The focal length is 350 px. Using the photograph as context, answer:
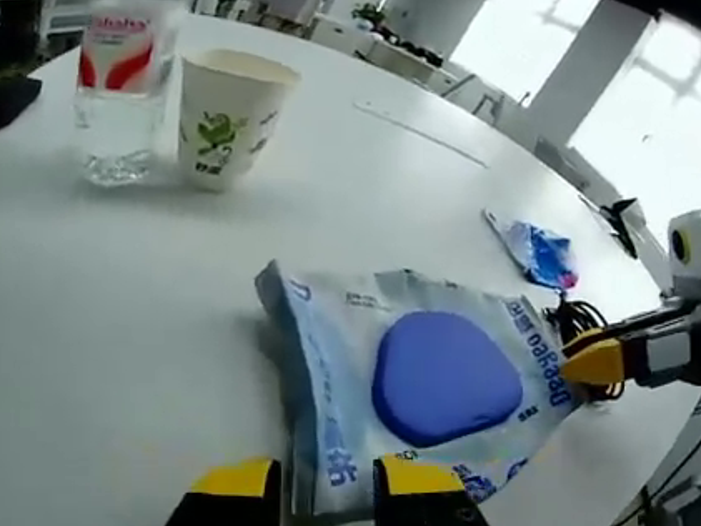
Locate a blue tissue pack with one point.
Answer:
(535, 253)

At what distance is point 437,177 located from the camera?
1.373 ft

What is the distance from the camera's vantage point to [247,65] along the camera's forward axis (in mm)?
200

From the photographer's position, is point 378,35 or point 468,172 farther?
point 378,35

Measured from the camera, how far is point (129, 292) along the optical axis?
139 mm

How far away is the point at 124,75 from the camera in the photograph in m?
0.130

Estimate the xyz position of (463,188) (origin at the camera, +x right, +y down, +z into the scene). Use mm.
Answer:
(147, -99, 435)

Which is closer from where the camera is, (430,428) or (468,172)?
(430,428)

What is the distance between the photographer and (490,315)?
0.230 metres

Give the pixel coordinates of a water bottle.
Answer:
(125,65)

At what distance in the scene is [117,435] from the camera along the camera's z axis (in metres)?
0.096

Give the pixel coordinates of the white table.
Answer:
[2, 340]

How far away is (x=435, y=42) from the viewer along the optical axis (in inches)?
169.31

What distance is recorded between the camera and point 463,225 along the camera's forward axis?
1.146 ft

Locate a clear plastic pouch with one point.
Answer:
[425, 382]

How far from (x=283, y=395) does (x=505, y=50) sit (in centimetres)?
436.6

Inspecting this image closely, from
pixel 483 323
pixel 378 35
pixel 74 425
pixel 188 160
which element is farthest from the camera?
pixel 378 35

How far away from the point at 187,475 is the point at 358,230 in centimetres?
19.4

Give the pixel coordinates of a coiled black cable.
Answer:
(568, 312)

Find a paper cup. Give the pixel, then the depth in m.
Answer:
[225,114], 0.172 m

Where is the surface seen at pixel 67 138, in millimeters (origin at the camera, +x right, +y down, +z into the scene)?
(-209, -103, 190)

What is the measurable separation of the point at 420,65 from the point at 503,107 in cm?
211.4

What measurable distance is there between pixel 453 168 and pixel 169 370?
18.10 inches
